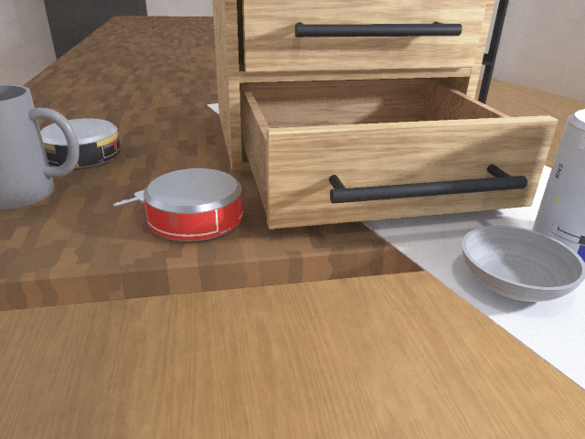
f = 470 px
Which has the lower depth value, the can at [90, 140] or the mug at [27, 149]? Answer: mug
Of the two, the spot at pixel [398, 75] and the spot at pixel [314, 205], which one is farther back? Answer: spot at pixel [398, 75]
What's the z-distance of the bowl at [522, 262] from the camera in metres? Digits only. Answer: 0.365
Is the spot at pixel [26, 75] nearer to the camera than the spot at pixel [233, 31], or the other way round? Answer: spot at pixel [233, 31]
